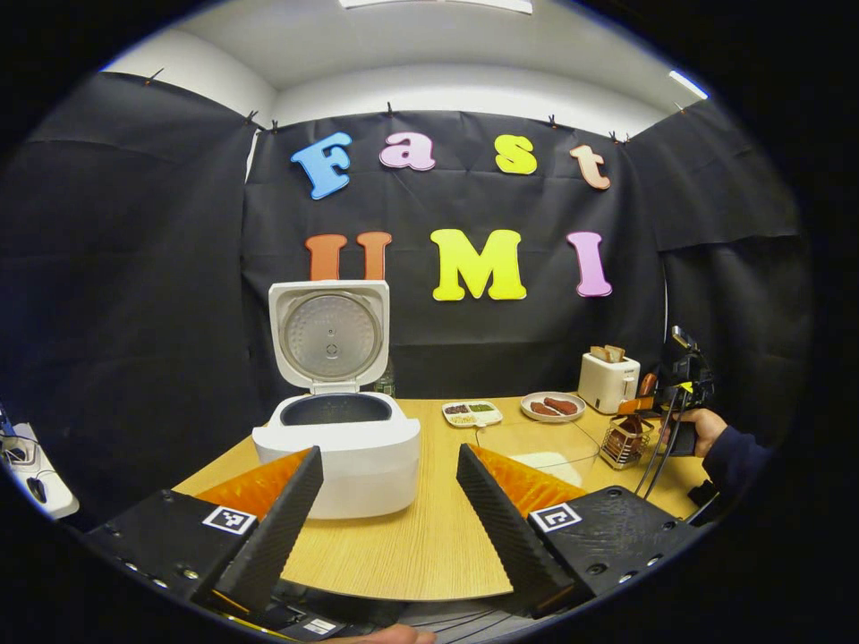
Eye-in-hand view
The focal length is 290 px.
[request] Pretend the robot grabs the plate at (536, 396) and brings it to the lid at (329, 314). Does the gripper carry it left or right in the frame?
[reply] left
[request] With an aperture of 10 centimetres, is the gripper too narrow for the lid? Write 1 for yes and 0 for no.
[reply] 1
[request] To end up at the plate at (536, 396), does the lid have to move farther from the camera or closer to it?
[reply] farther
